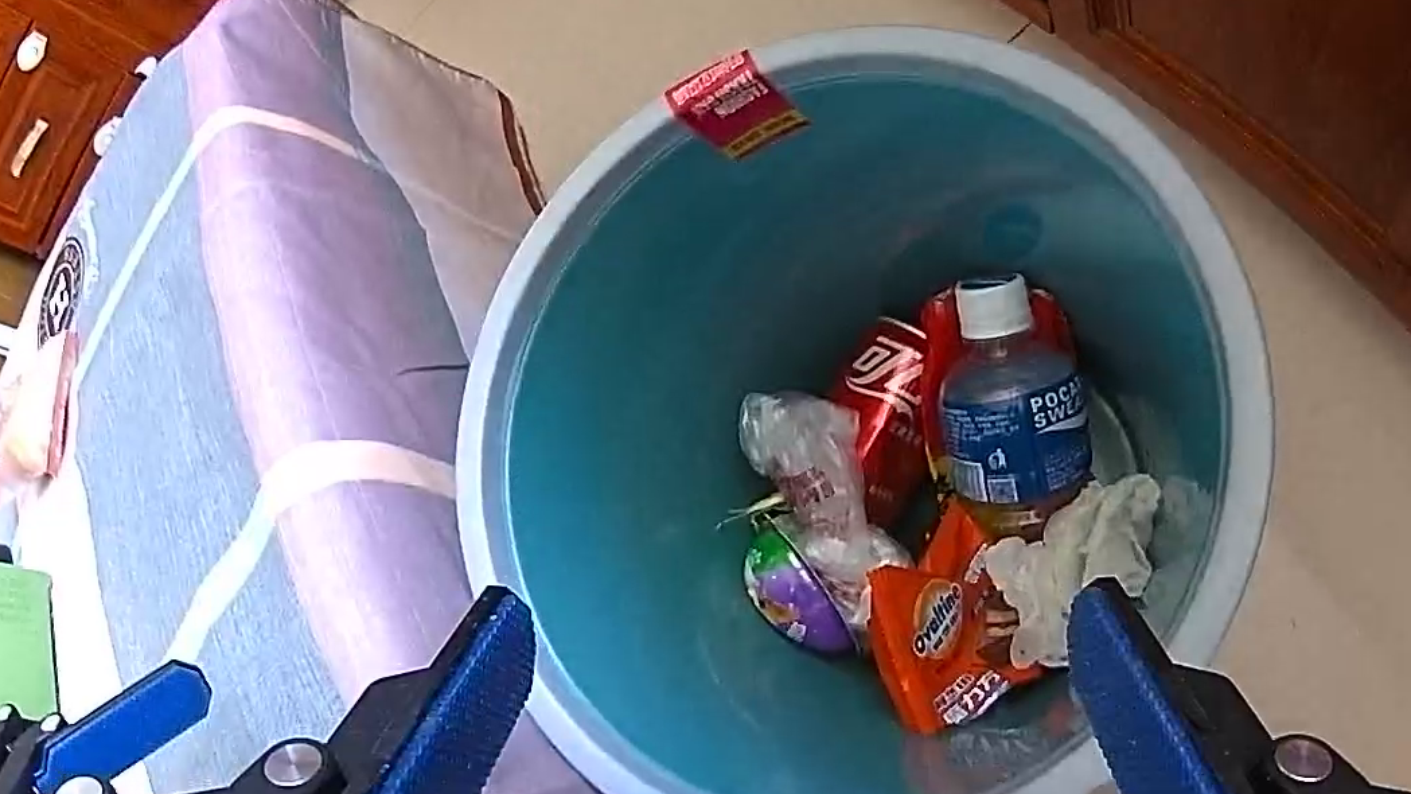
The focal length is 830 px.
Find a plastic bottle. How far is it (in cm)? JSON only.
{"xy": [1012, 397], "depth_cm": 32.5}
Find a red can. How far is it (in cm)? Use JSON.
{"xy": [884, 373], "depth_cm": 37.6}
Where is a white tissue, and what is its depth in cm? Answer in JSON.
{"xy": [1094, 537], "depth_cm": 31.5}
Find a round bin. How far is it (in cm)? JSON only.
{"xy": [675, 283], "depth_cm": 30.2}
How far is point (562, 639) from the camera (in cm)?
24.1
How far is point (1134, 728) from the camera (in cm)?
8.5
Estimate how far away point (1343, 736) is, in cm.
47.3
